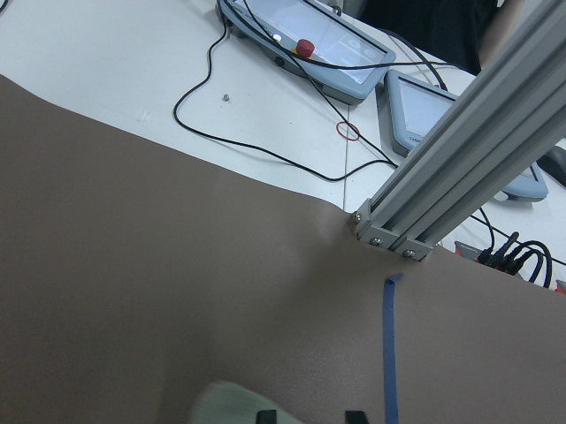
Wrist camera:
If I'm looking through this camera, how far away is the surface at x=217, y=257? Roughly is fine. That's 30 centimetres.
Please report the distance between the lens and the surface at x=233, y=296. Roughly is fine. I'd say 28 centimetres.
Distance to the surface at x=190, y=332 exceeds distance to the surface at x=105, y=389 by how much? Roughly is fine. Around 4 centimetres, I think.
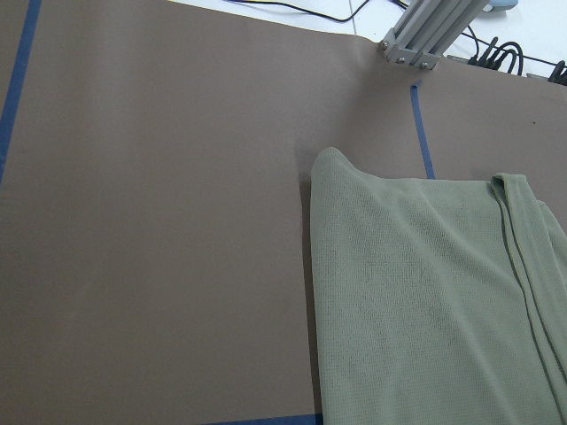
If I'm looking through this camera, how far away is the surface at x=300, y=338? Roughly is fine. That's 33 centimetres.
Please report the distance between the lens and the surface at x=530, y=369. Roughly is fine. I'd say 38 centimetres.
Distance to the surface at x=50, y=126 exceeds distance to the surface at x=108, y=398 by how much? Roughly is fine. Around 6 centimetres, I think.
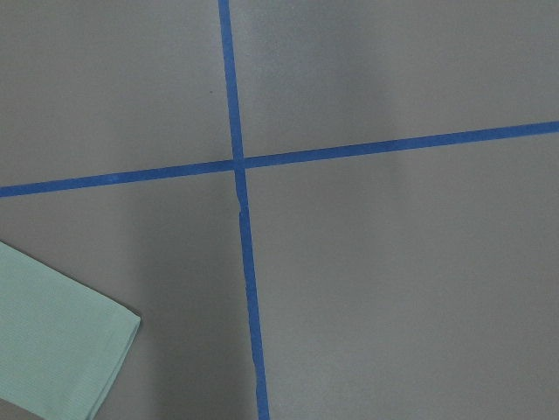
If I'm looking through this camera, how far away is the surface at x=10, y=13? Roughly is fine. That's 40 centimetres.
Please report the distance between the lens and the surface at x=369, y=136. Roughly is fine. I'd say 38 centimetres.
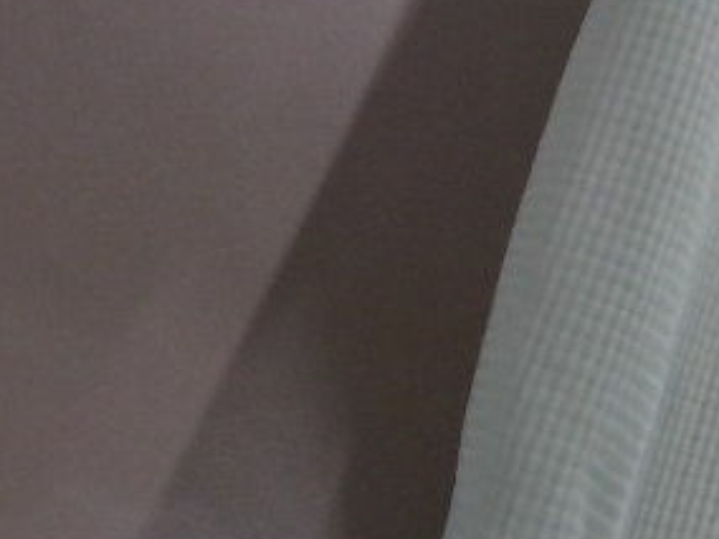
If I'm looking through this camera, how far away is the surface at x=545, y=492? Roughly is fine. That's 15 centimetres.
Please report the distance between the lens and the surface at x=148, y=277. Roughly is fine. I'd say 19 centimetres.
